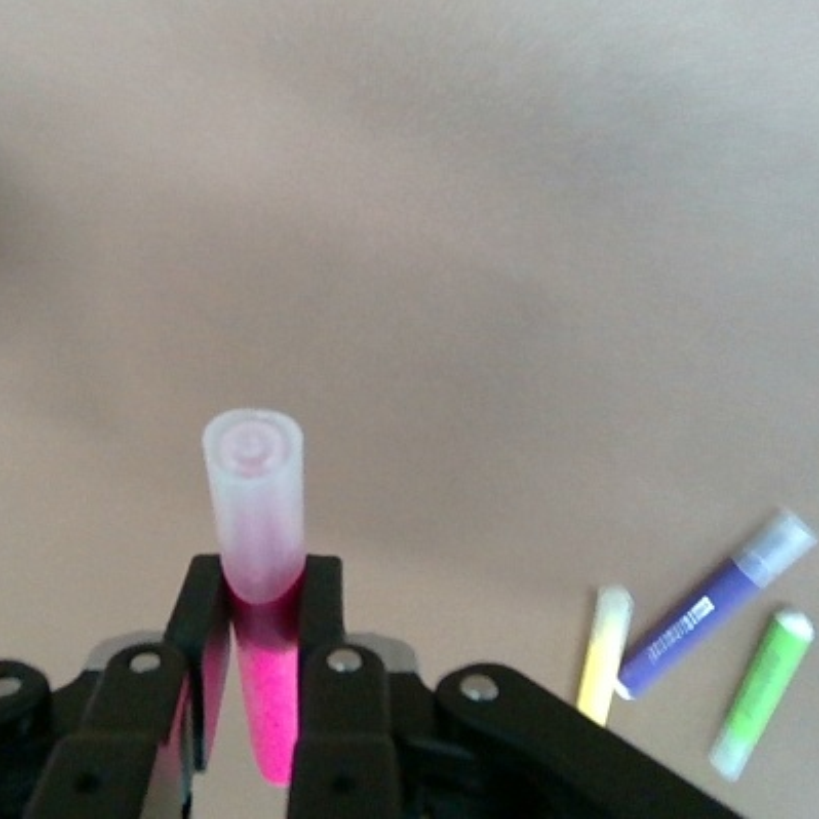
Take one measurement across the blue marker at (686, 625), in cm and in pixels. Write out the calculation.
True size ≈ 12.7 cm
Edges: (615, 688), (801, 524)
Size in the image = √((801 - 615)² + (688 - 524)²) = 248 px
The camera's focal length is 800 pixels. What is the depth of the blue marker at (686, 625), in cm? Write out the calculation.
Depth = focal length × true size / size in the image = 800 × 12.7 / 248 = 41.0 cm
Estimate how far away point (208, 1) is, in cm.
24.3
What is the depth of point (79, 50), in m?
0.248
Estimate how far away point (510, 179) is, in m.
0.278
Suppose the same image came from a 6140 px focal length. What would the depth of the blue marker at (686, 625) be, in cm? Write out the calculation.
Depth = focal length × true size / size in the image = 6140 × 12.7 / 248 = 314.4 cm
